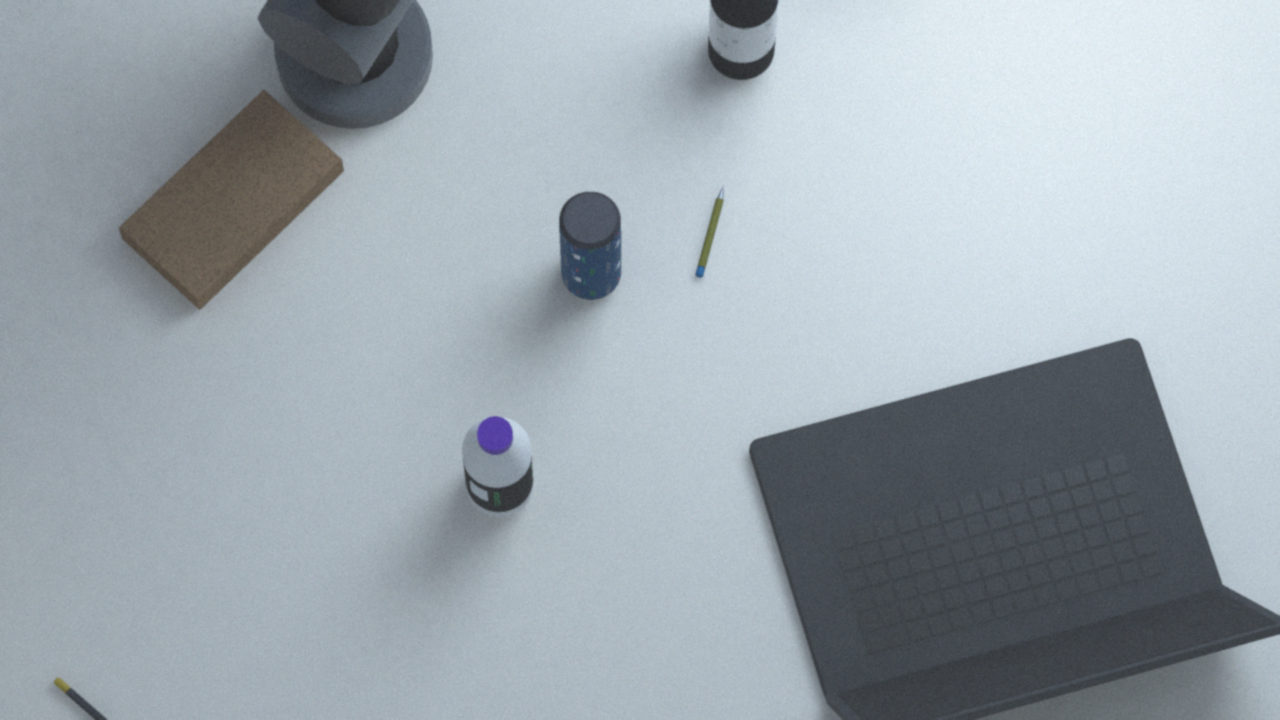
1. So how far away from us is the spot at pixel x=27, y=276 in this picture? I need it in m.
3.82 metres
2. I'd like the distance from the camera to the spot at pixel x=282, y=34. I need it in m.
3.75 metres
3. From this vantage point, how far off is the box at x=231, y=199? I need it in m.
3.81 metres
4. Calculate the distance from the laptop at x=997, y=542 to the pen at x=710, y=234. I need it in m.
0.37 metres
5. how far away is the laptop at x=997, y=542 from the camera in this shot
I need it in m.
3.73 metres
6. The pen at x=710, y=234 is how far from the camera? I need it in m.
3.83 metres
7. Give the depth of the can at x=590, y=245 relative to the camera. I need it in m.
3.69 metres
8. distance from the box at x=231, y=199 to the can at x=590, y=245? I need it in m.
0.34 metres
